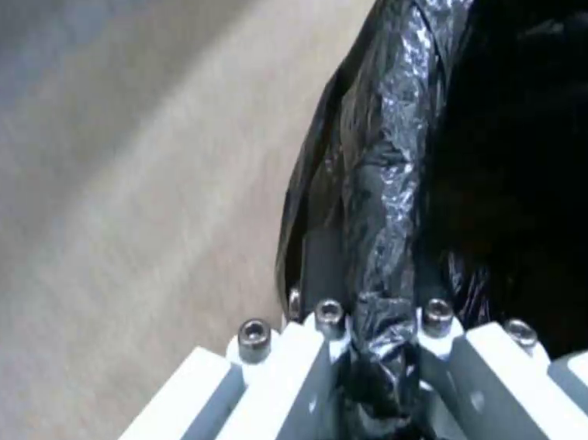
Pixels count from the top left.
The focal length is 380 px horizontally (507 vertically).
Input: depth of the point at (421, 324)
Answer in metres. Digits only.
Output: 0.09
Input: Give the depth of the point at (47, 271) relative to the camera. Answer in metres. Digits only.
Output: 0.41
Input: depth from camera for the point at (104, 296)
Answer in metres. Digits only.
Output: 0.42
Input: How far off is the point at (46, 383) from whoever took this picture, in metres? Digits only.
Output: 0.38
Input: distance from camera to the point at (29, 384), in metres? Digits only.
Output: 0.38
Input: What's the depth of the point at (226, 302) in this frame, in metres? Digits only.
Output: 0.44
